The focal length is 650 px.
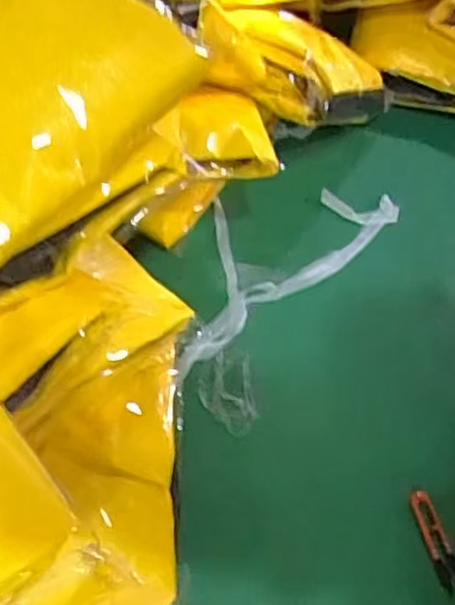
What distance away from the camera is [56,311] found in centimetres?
50.5

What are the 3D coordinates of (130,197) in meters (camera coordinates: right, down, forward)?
(-0.073, -0.079, 0.503)

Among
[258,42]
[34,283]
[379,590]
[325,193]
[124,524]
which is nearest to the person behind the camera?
[34,283]

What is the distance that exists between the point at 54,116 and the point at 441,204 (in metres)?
0.696

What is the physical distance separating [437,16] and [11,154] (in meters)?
0.827

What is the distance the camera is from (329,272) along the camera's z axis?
92.9 centimetres

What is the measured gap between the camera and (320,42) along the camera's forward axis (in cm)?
93.7

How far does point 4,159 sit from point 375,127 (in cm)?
72.9

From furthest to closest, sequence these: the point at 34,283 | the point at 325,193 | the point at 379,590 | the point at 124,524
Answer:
the point at 325,193 > the point at 379,590 > the point at 124,524 > the point at 34,283

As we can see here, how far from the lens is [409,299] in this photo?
3.042ft

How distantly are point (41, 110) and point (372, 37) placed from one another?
2.566ft

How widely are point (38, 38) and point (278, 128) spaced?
2.008 ft

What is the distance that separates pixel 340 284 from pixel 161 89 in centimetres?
54.1

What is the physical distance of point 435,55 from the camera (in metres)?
1.021

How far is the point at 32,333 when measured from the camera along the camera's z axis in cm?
49.6

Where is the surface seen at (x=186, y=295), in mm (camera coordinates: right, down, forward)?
(-57, -9, 910)

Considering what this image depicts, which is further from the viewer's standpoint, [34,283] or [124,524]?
[124,524]

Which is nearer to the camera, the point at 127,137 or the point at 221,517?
the point at 127,137

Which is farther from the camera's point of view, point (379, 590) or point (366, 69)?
point (366, 69)

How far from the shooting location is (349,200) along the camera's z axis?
0.968m

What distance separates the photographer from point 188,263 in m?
0.926

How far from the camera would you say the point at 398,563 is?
0.779m

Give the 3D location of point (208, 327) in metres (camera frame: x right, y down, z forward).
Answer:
(-0.024, 0.035, 0.858)
